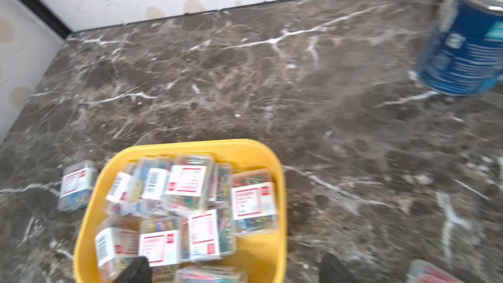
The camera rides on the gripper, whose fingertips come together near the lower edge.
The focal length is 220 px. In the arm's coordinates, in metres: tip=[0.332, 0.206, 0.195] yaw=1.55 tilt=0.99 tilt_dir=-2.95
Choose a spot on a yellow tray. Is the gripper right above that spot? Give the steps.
Yellow tray: at (259, 257)
Spot straight below the gripper: (279, 270)
Error right in the image ~ -0.029 m
Error up in the image ~ 0.012 m
Image right, in the arm's axes = (cos(yaw), sin(yaw)) = (cos(1.55), sin(1.55)) = (0.021, 1.000)
Image up, in the arm's axes = (-sin(yaw), cos(yaw)) = (-1.000, 0.021)
Move = error right * image right + error up * image up = -0.029 * (0.021, 1.000) + 0.012 * (-1.000, 0.021) = (-0.013, -0.029) m
Goal = tip + move = (0.332, 0.206) + (-0.013, -0.029) = (0.319, 0.177) m
Length of the move = sqrt((-0.013)**2 + (-0.029)**2) = 0.032 m
Lined up (within 0.02 m)? 0.032 >= 0.02, so no
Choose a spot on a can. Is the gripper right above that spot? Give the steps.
Can: at (496, 14)
Spot straight below the gripper: (279, 270)
Error right in the image ~ 0.210 m
Error up in the image ~ 0.184 m
Image right, in the arm's axes = (cos(yaw), sin(yaw)) = (cos(1.55), sin(1.55)) = (0.021, 1.000)
Image up, in the arm's axes = (-sin(yaw), cos(yaw)) = (-1.000, 0.021)
Move = error right * image right + error up * image up = 0.210 * (0.021, 1.000) + 0.184 * (-1.000, 0.021) = (-0.180, 0.214) m
Goal = tip + move = (0.332, 0.206) + (-0.180, 0.214) = (0.152, 0.420) m
Length of the move = sqrt((-0.180)**2 + 0.214**2) = 0.280 m
Lined up (within 0.02 m)? 0.280 >= 0.02, so no
